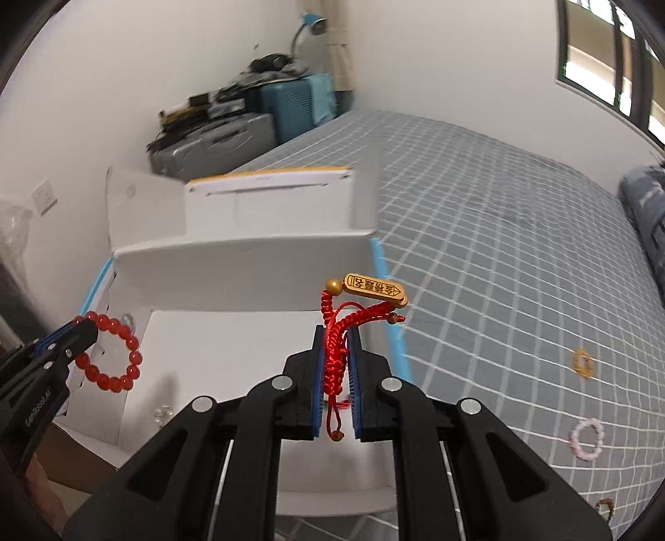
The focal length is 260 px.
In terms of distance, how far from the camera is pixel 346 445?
21.2 cm

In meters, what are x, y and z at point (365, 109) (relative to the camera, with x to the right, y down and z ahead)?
(0.130, -0.830, 1.110)

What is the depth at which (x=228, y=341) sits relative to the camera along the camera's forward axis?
294 mm

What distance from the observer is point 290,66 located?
816mm

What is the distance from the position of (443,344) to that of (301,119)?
1012 millimetres

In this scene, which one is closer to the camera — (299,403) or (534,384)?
(299,403)

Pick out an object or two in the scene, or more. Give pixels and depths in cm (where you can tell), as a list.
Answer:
- pink bead bracelet [587, 439]
- red braided cord bracelet [338, 354]
- box [249, 258]: 26.2 cm
- grey checked bed cover [520, 250]: 43.9 cm
- yellow bead ring [583, 363]

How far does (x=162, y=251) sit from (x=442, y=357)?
0.353 metres

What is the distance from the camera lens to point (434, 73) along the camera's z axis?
82.3cm

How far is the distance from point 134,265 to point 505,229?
69.7 cm

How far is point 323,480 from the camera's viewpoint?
0.186m

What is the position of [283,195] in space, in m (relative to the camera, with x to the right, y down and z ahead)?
(-0.107, -0.143, 0.455)

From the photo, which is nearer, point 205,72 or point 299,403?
point 299,403

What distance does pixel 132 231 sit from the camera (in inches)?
10.89

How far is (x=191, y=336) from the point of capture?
295 mm

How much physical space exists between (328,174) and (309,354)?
0.419 metres

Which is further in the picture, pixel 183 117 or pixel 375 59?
pixel 375 59

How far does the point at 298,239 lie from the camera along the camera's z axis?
0.814ft
